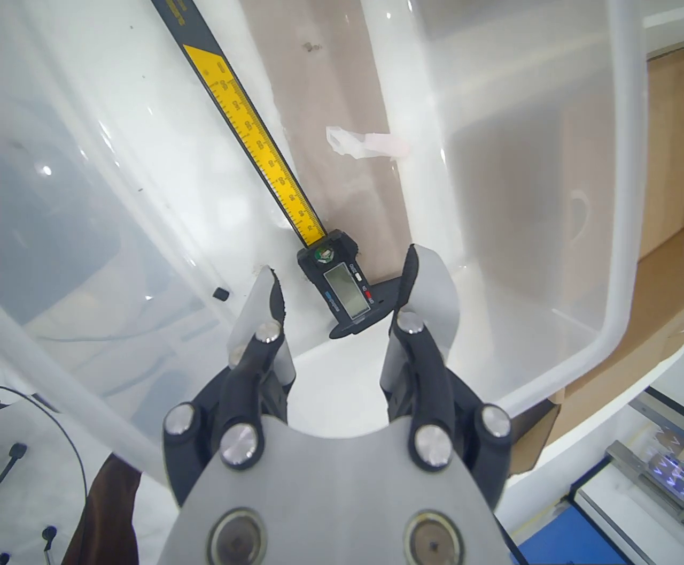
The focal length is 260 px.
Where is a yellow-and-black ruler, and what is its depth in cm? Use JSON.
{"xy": [181, 16], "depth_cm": 10.1}
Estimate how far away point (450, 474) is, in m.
0.053
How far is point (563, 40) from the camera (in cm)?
7.7
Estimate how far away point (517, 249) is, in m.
0.143
